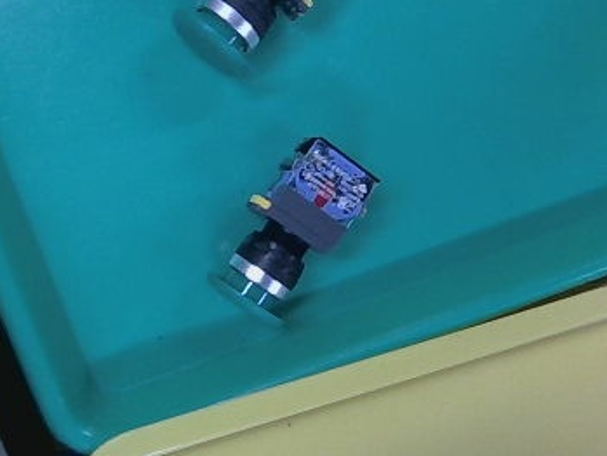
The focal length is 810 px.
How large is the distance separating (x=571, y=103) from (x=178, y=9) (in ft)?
0.600

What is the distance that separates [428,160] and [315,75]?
0.212ft

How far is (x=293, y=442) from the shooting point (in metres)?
0.376

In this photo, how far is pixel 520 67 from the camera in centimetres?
37.1

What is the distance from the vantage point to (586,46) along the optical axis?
1.231 ft

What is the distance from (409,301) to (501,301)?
40 mm

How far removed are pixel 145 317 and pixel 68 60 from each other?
0.115 m

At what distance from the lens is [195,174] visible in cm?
35.2

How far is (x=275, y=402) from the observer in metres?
0.344

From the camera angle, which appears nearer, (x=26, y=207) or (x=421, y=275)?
(x=26, y=207)

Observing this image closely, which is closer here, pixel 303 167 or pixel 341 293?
pixel 303 167

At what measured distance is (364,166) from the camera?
1.198ft

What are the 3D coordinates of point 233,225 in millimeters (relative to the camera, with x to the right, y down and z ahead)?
(-31, -1, 358)

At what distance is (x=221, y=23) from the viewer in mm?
317

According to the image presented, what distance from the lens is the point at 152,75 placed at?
13.45 inches

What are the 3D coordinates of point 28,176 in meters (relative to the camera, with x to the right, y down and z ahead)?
(-0.116, -0.022, 0.337)

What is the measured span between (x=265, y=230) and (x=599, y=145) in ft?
0.537

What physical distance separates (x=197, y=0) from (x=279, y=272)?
119 mm

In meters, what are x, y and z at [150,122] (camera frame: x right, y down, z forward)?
(-0.066, -0.045, 0.344)

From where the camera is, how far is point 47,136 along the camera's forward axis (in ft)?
1.104

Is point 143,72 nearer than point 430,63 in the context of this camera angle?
Yes
